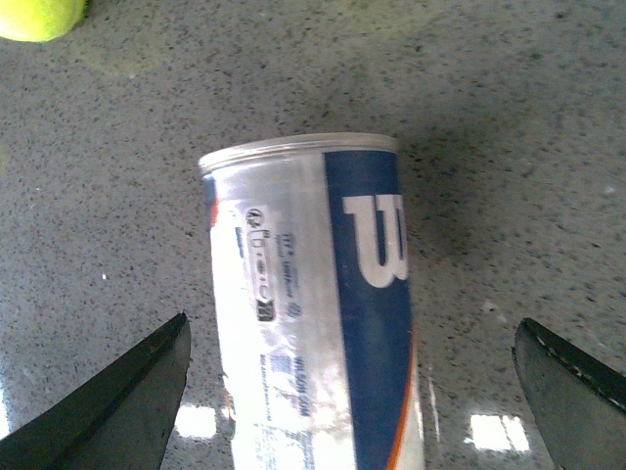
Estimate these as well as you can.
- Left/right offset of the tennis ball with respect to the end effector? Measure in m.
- left 0.158 m
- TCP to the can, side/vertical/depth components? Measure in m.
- left 0.009 m, up 0.010 m and forward 0.022 m
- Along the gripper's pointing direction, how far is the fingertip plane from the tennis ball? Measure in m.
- roughly 0.156 m
